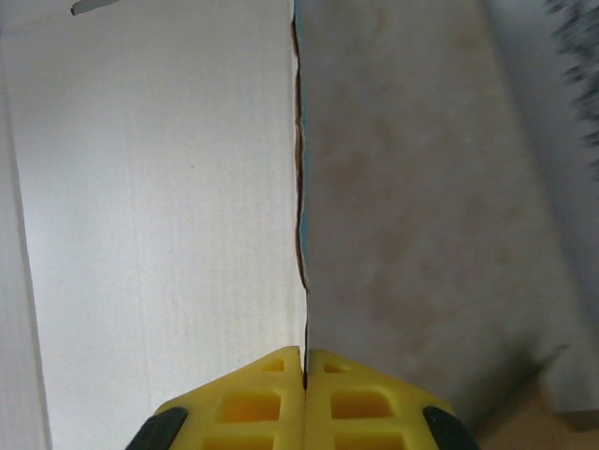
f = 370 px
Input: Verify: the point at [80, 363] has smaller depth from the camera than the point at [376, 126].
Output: yes
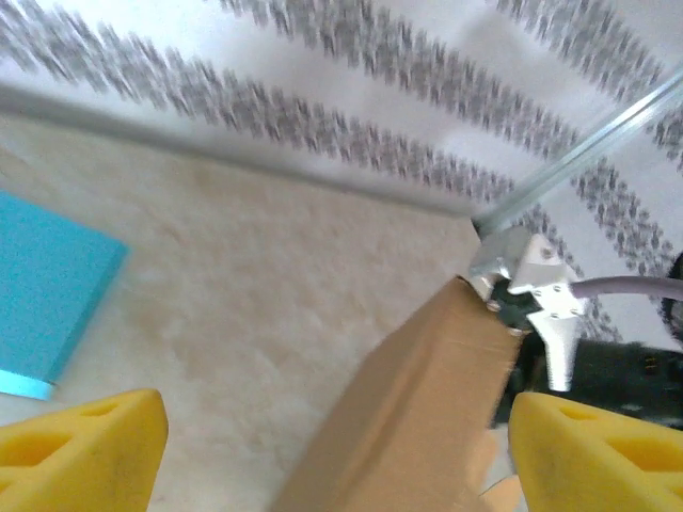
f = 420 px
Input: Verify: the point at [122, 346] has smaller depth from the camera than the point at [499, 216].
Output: yes
